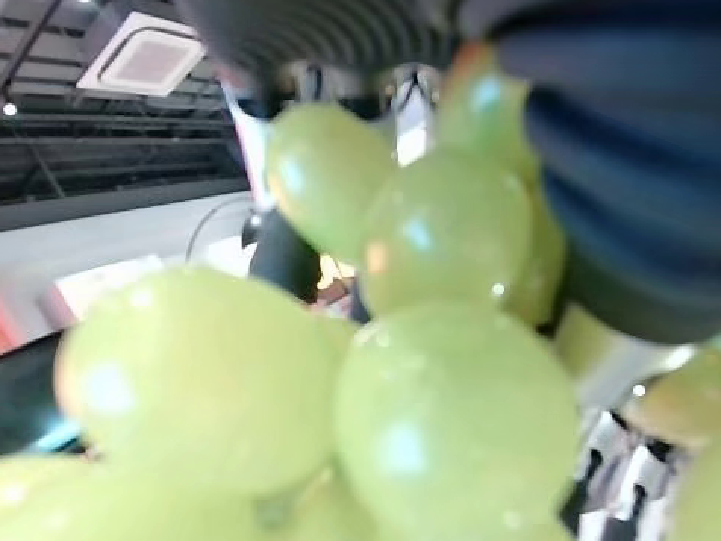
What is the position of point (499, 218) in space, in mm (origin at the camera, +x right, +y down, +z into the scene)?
(22, -8, 72)

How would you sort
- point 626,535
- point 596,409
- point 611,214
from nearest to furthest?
point 611,214, point 596,409, point 626,535

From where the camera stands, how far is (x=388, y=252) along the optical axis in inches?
3.07

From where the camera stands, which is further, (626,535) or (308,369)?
(626,535)

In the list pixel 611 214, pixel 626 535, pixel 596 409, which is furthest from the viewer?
pixel 626 535

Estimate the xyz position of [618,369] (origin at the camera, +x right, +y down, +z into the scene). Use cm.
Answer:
(4.2, 1.6, 7.2)

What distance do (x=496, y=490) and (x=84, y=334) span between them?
2.30 inches

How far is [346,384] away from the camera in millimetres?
67

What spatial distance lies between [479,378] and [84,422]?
2.04 inches

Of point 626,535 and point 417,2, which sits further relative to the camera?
point 626,535

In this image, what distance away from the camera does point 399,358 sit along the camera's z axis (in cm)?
6.3

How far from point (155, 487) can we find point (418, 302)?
0.044m

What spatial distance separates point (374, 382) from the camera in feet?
0.207

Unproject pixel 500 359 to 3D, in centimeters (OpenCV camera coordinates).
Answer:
(1.9, 1.2, 6.2)

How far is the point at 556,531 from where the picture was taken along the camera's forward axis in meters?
0.067

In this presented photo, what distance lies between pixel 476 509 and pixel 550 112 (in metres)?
0.052

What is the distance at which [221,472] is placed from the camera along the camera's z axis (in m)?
0.062

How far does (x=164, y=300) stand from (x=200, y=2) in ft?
0.142

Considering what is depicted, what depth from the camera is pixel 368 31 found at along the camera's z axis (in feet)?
0.261

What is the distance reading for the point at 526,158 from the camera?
3.09 inches

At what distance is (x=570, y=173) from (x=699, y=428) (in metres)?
0.055

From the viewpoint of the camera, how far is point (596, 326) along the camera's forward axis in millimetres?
69
